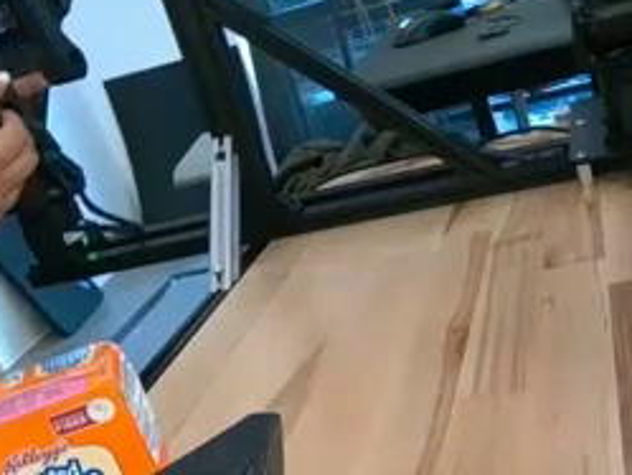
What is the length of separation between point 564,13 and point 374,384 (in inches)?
33.85

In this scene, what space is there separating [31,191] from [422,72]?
518 millimetres

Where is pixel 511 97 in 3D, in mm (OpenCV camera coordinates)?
(263, -185, 1098)

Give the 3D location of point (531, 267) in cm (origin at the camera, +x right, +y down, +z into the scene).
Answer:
(15.4, 2.2, 57.3)

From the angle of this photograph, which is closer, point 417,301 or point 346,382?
point 346,382

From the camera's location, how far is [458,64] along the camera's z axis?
3.572 feet

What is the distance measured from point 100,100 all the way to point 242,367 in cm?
325.0

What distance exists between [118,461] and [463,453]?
17.1 cm

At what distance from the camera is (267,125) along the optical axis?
0.884 metres

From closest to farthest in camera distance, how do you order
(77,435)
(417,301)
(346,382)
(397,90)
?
(77,435), (346,382), (417,301), (397,90)

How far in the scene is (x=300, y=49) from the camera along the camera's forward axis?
29.07 inches

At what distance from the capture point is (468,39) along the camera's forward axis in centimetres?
120.6

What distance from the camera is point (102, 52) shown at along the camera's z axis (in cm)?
359.9

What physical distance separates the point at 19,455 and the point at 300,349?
0.282 meters

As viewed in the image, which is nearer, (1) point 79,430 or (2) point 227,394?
(1) point 79,430

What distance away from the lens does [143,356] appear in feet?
2.130

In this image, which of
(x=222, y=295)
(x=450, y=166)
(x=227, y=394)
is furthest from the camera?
(x=450, y=166)

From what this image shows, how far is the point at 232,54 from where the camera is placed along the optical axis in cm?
77.8

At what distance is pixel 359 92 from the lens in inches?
29.07

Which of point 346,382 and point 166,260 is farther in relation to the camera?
point 166,260

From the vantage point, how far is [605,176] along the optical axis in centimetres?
69.6

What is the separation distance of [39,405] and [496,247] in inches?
16.04

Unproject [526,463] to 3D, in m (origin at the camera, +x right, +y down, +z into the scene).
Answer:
(0.099, 0.106, 0.372)
